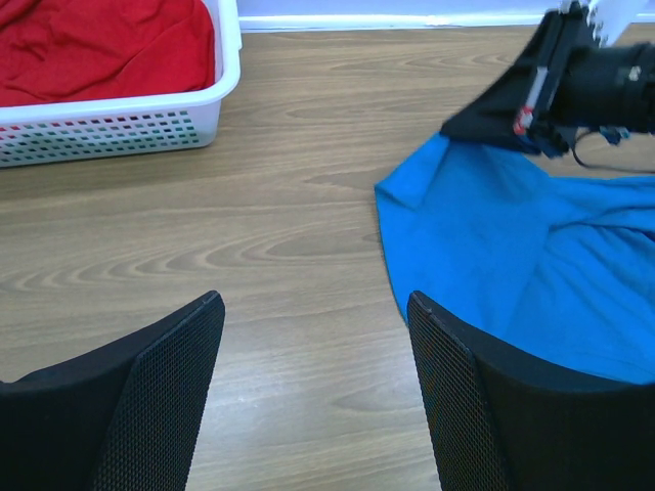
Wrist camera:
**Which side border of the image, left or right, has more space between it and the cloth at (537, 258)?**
left

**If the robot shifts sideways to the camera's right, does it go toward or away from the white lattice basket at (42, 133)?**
away from

